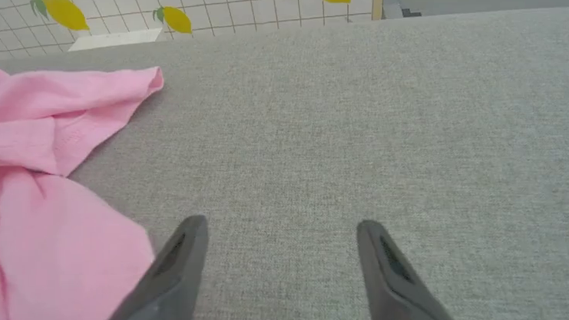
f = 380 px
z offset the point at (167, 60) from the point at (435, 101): 8.9 cm
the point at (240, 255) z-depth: 17.0 cm
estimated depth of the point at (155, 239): 18.2 cm
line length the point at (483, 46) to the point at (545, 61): 3.9 cm
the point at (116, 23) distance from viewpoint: 87.9 cm
